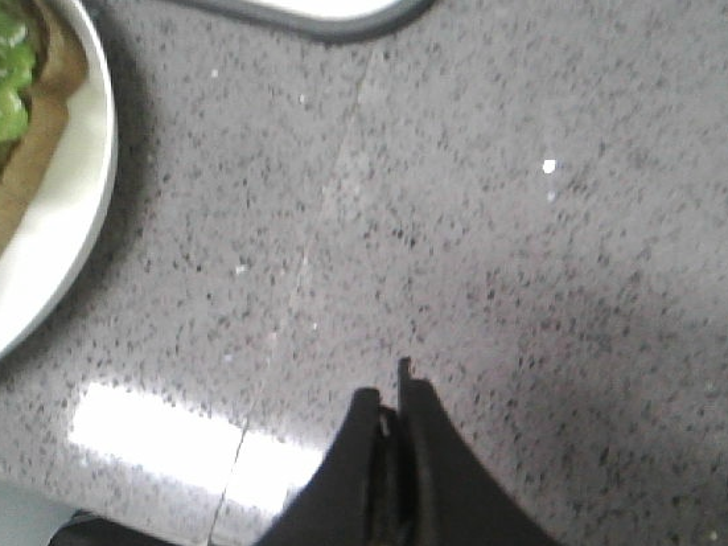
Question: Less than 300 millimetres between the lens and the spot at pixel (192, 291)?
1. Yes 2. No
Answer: 1. Yes

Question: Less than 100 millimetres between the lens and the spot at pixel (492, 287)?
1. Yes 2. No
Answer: 2. No

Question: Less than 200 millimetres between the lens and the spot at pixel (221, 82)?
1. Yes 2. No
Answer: 2. No

